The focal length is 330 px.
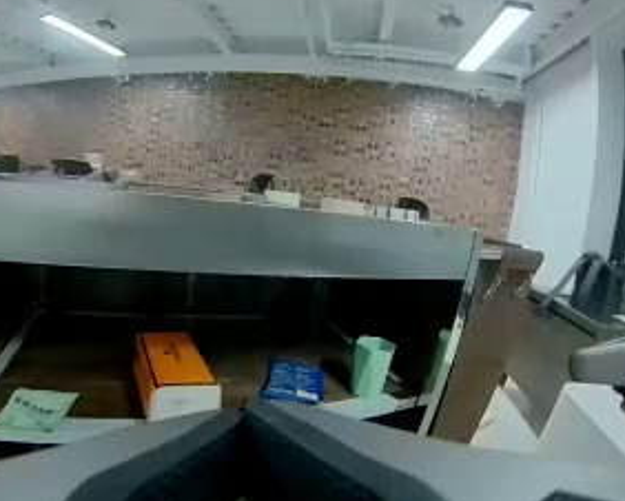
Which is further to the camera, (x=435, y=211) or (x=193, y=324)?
(x=435, y=211)

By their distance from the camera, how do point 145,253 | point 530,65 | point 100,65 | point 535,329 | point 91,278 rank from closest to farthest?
1. point 145,253
2. point 91,278
3. point 535,329
4. point 530,65
5. point 100,65

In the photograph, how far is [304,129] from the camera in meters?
3.803

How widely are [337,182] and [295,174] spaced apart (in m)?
0.497

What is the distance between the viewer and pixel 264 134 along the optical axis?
12.504ft

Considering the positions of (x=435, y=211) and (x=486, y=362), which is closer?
(x=486, y=362)

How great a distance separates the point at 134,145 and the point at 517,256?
4.366 metres

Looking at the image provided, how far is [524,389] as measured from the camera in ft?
6.793

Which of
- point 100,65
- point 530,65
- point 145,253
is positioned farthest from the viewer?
point 100,65

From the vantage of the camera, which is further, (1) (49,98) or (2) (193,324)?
(1) (49,98)

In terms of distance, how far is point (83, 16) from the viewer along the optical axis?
8.863ft

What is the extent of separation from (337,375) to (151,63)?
4.490m

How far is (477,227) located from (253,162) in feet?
8.953

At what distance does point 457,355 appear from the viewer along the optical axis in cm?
62.9

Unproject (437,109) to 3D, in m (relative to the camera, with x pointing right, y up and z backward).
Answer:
(1.499, 1.614, -3.751)

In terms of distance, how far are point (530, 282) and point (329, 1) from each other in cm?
299.8

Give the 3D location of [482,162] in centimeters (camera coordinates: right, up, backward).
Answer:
(200.4, 100.0, -379.6)

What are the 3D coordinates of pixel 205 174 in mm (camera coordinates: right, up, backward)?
(-1284, 941, -3849)

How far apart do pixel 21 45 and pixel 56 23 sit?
203.8cm

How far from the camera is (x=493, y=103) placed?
3.718 meters

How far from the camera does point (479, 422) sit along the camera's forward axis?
2.544 feet

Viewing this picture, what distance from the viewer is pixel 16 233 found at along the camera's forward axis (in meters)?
0.234

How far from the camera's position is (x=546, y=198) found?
3136mm
